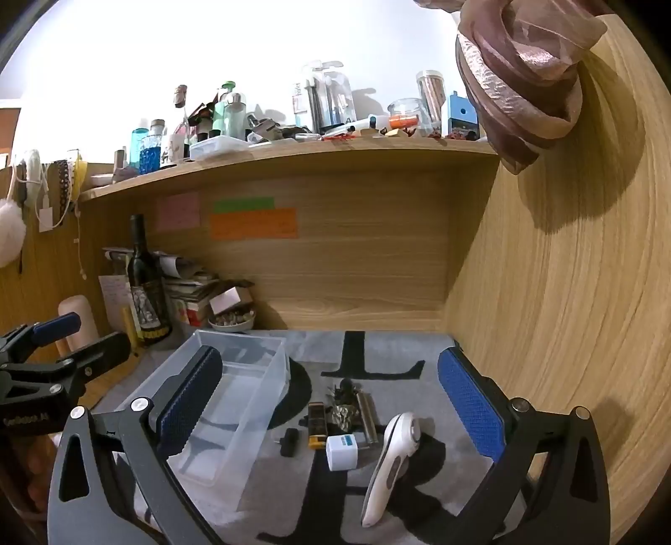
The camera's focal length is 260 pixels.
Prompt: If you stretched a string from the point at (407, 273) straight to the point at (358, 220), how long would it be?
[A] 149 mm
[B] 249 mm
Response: [A] 149 mm

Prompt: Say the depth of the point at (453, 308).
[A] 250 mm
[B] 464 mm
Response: [B] 464 mm

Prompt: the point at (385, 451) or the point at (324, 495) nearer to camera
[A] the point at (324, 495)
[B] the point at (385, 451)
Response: [A] the point at (324, 495)

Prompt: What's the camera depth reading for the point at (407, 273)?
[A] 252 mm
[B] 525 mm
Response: [B] 525 mm

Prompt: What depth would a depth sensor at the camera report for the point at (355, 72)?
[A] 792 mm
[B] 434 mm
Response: [B] 434 mm

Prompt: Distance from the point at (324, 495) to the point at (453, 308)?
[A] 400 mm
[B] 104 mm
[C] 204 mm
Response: [A] 400 mm

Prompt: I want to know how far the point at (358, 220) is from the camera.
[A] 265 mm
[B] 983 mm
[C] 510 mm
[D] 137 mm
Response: [C] 510 mm

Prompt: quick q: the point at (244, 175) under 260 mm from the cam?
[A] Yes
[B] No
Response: [B] No

